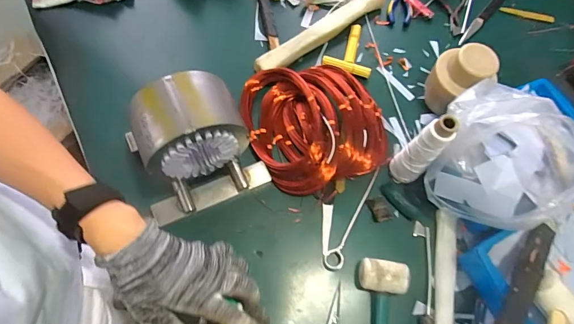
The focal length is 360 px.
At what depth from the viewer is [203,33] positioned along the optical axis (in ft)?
2.59

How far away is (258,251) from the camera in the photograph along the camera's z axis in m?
0.59

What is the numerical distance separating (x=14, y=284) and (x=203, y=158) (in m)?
0.28

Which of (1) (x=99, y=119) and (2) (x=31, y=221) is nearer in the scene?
(2) (x=31, y=221)

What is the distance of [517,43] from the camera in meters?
0.80

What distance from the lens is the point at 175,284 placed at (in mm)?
314

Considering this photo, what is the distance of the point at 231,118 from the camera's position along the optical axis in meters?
0.48

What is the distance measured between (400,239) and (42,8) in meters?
0.80

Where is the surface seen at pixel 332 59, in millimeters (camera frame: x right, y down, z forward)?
(91, -204, 729)

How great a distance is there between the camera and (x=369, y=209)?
62.8 centimetres

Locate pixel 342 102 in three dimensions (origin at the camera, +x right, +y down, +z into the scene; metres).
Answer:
(0.102, -0.106, 0.658)

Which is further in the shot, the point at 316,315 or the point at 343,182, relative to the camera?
the point at 343,182

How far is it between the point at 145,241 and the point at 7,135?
146mm

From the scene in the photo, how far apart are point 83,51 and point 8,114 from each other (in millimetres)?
514

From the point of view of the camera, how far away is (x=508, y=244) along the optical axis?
0.59 meters

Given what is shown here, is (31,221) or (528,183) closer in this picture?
(31,221)

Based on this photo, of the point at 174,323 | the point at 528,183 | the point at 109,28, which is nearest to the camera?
the point at 174,323

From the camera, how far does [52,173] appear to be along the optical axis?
312 millimetres

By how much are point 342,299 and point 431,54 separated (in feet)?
1.82

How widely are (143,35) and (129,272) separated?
61.1cm

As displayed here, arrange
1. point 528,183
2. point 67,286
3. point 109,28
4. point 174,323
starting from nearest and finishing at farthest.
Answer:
point 174,323 < point 67,286 < point 528,183 < point 109,28

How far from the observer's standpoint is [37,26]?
72.4 centimetres

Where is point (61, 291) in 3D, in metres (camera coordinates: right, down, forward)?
(-0.227, 0.131, 0.358)
